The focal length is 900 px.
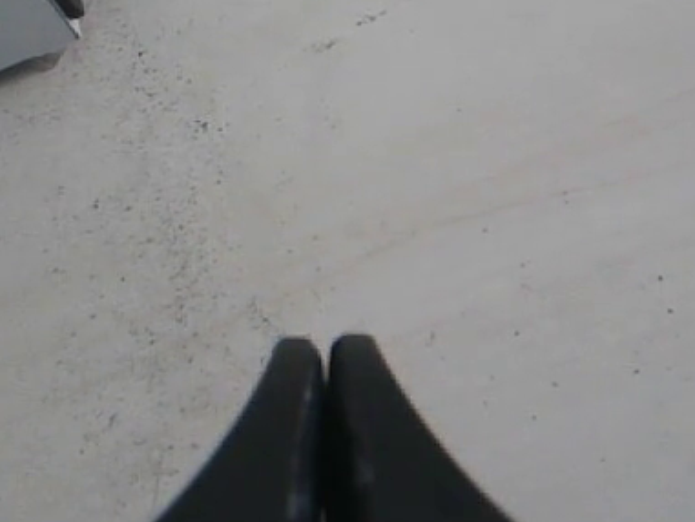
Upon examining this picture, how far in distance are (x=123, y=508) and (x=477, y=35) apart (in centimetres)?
15.4

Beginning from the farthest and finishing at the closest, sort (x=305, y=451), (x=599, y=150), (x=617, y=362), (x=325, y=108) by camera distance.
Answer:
1. (x=325, y=108)
2. (x=599, y=150)
3. (x=617, y=362)
4. (x=305, y=451)

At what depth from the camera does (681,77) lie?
231 millimetres

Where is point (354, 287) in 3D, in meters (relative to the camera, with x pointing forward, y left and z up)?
(0.228, -0.002, -0.007)

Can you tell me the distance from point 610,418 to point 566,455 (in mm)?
12

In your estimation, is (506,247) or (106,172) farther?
(106,172)

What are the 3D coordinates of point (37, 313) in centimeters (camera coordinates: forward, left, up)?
(24.6, 8.4, -1.4)

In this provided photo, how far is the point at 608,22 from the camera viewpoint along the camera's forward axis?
0.24m

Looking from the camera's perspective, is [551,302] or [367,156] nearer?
[551,302]

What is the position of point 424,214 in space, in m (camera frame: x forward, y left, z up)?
(0.232, -0.020, 0.012)

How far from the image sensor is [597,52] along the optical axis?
239 mm

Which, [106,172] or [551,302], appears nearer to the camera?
[551,302]

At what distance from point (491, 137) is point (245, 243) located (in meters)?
0.07

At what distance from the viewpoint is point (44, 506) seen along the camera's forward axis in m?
0.22

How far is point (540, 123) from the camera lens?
234 mm

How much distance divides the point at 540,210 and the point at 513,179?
0.037 feet

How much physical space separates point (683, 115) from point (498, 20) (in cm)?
5.7

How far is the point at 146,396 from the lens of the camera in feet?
0.75

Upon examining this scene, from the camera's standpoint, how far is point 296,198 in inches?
9.53

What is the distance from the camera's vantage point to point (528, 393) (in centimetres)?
20.8

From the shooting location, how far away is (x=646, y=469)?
0.644 ft

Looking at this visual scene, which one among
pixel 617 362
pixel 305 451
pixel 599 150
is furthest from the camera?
pixel 599 150

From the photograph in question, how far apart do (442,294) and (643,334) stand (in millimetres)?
46
